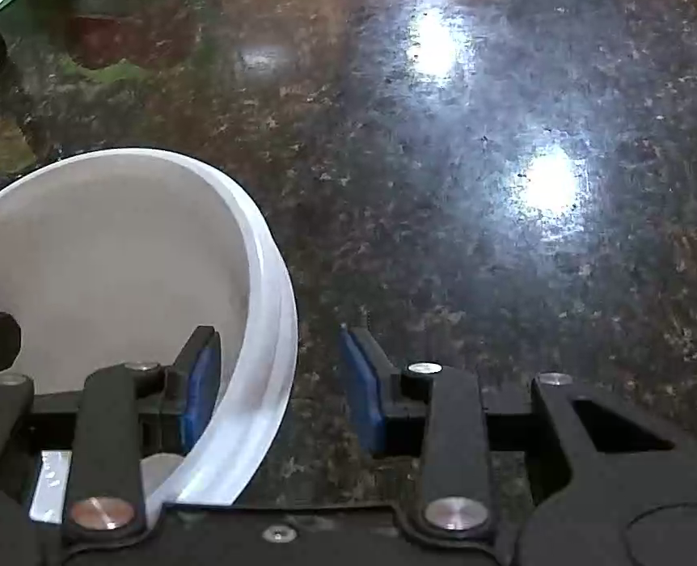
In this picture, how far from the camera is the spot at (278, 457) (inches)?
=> 7.1 inches
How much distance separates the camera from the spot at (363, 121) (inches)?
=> 10.8 inches
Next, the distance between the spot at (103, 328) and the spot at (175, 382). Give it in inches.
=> 3.9 inches
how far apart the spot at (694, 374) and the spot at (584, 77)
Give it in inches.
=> 6.5 inches
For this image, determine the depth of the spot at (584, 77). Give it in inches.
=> 10.7 inches
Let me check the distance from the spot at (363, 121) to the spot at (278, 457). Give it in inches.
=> 6.4 inches
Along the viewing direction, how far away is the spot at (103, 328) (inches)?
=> 7.2 inches
